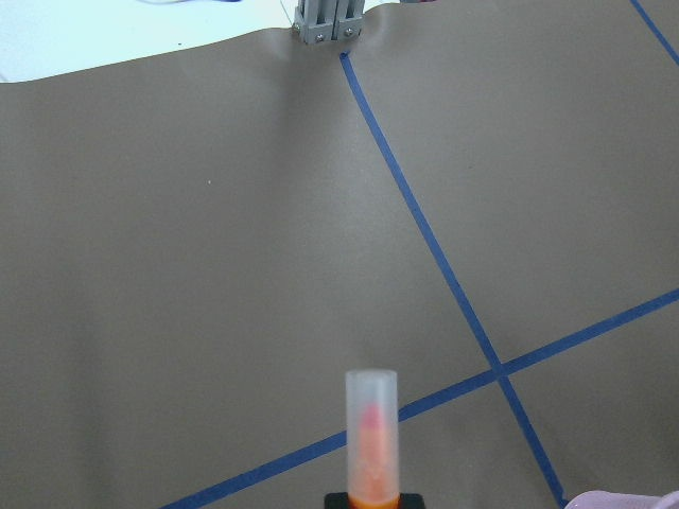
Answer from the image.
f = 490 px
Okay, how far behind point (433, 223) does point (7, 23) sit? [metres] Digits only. 0.152
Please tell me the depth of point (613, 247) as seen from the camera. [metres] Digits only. 0.474
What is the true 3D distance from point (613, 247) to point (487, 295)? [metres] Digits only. 0.144
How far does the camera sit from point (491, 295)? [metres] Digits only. 0.439
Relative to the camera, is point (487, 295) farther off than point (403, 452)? Yes
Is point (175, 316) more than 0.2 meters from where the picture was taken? Yes
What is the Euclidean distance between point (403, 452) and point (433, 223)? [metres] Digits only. 0.202
